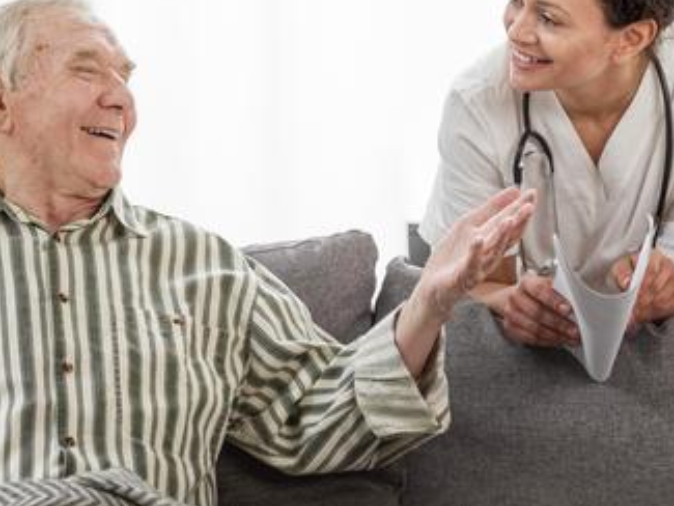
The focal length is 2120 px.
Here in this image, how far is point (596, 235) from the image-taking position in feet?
8.63

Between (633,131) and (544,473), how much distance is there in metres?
0.43

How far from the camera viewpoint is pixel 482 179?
2579 mm

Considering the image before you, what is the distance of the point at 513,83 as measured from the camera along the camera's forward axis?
2.51 meters

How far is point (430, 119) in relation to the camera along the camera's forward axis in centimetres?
342

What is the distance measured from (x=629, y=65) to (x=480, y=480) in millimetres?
531

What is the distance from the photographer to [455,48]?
3.39 meters

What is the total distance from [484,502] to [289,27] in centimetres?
109

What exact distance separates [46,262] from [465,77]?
0.58 metres

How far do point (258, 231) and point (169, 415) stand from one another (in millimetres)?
1098

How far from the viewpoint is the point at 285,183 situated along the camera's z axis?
3389 millimetres

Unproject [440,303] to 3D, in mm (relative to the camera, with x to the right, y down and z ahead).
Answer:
(109, 53, 2239)

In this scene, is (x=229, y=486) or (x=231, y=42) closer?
(x=229, y=486)

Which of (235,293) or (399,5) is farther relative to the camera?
(399,5)

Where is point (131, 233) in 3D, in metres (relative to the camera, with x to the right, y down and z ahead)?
(-0.23, -0.02, 2.41)

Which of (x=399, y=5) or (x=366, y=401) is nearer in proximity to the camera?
(x=366, y=401)

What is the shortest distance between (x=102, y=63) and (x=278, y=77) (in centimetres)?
98

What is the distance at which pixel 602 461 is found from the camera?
98.0 inches

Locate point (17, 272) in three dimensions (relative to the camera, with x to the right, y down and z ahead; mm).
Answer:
(-356, 22, 2352)

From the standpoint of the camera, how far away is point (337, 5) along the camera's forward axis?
3336 millimetres

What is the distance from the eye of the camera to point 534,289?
2465mm
